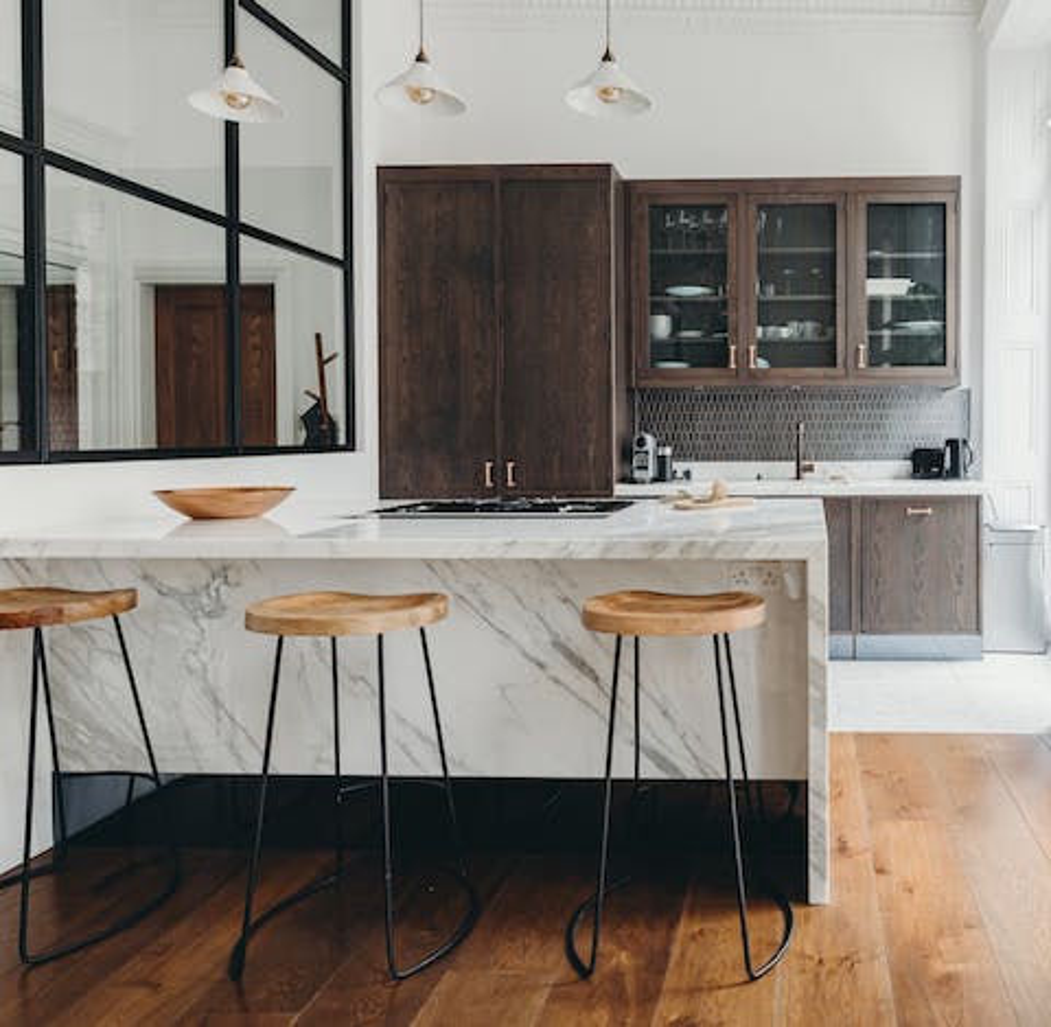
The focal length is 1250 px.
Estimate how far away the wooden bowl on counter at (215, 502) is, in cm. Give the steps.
Endpoints: (153, 494), (294, 492)
Real size ≈ 39.2 cm
Apparent size = √((294 - 153)² + (494 - 492)²) = 141 px
Distance from the camera = focal length · real size / apparent size = 1250 · 39.2 / 141 = 347.5 cm
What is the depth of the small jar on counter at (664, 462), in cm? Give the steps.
Endpoints: (664, 445), (664, 482)
Real size ≈ 18.8 cm
Apparent size = 482 - 445 = 37 px
Distance from the camera = focal length · real size / apparent size = 1250 · 18.8 / 37 = 635.1 cm
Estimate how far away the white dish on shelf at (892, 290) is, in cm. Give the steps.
Endpoints: (865, 287), (914, 287)
Real size ≈ 23.7 cm
Apparent size = 914 - 865 = 49 px
Distance from the camera = focal length · real size / apparent size = 1250 · 23.7 / 49 = 604.6 cm
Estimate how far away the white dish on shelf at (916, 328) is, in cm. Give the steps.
Endpoints: (894, 327), (944, 327)
Real size ≈ 24.8 cm
Apparent size = 944 - 894 = 50 px
Distance from the camera = focal length · real size / apparent size = 1250 · 24.8 / 50 = 620.0 cm
